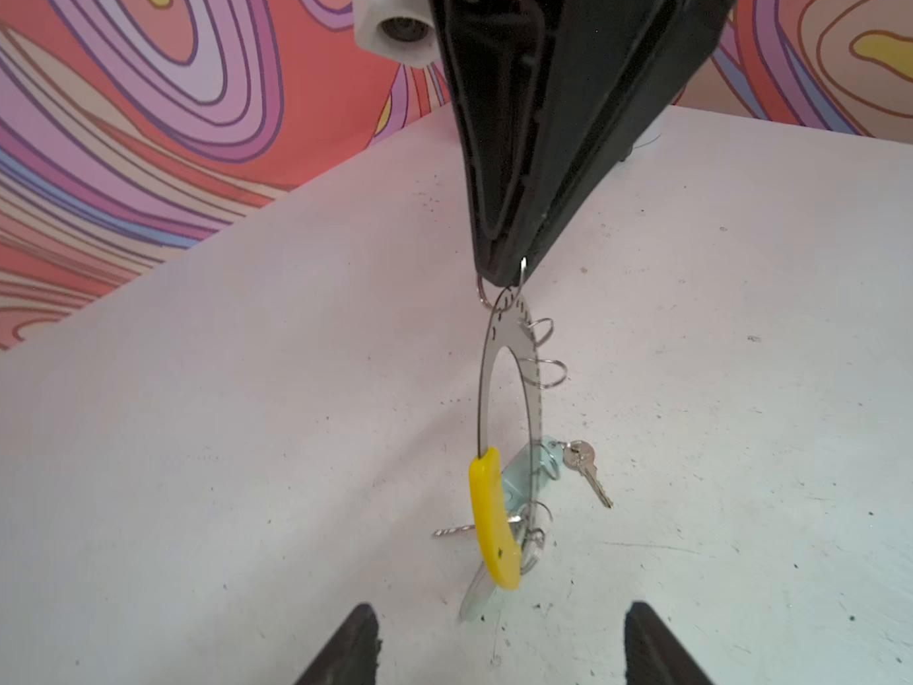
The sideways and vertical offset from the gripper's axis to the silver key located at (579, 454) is 0.048 m to the right and 0.066 m down.
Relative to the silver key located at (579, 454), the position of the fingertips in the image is lower.
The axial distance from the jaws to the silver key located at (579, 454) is 0.153 m.
